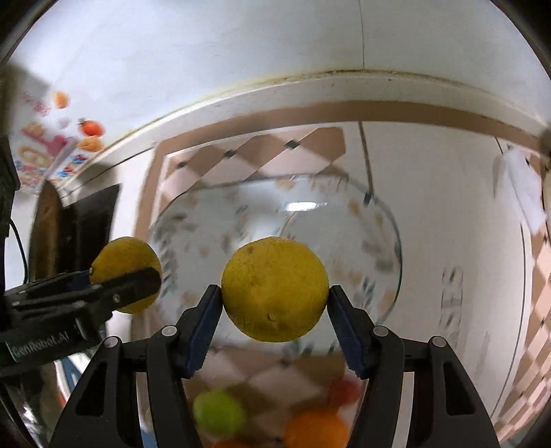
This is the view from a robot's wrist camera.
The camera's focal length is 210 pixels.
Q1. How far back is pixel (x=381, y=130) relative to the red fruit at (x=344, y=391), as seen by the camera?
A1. Approximately 4.6 centimetres.

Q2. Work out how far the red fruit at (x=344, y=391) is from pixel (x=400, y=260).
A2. Approximately 13.3 centimetres.

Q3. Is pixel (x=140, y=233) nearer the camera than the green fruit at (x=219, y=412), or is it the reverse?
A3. The green fruit at (x=219, y=412).

